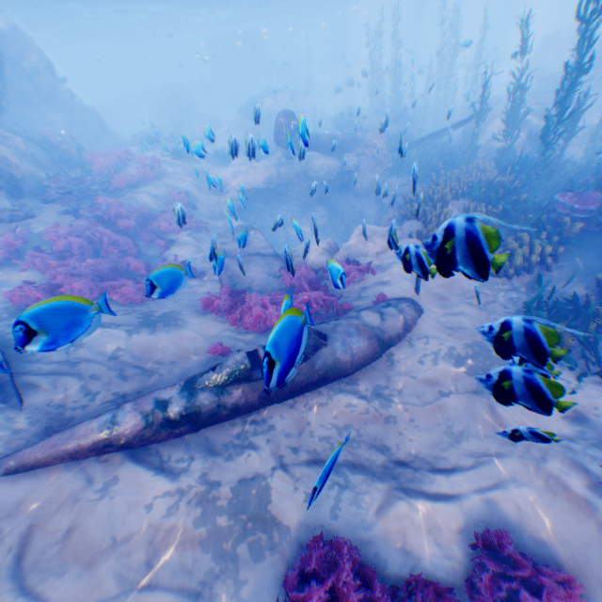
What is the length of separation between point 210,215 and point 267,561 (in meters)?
16.6

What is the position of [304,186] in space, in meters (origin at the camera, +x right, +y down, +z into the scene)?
(0.21, -7.15, 18.84)

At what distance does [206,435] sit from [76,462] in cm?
178

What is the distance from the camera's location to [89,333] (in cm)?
242

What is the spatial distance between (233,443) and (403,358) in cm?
385

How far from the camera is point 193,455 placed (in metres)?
4.71

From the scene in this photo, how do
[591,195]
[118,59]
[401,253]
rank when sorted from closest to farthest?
[401,253] < [591,195] < [118,59]

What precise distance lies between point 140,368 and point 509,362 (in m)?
6.22

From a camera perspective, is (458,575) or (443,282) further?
(443,282)

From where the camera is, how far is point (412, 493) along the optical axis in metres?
4.52

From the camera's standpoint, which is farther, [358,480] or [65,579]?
[358,480]

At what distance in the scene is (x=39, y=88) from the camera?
69.3 feet

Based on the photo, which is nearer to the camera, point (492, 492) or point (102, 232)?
point (492, 492)

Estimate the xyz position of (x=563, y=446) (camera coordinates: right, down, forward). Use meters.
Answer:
(4.16, 2.30, 4.77)

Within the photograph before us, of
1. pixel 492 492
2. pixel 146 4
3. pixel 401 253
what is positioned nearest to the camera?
pixel 401 253

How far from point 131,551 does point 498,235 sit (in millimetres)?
5272

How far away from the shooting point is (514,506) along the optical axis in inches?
168

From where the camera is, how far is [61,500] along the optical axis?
12.7 ft

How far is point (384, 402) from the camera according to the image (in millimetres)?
5801

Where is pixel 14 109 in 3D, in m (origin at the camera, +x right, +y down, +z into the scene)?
(-19.51, -13.04, 20.50)

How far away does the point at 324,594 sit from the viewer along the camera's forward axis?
125 inches

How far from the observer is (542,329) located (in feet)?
8.63

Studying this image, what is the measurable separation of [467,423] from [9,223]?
15737 mm
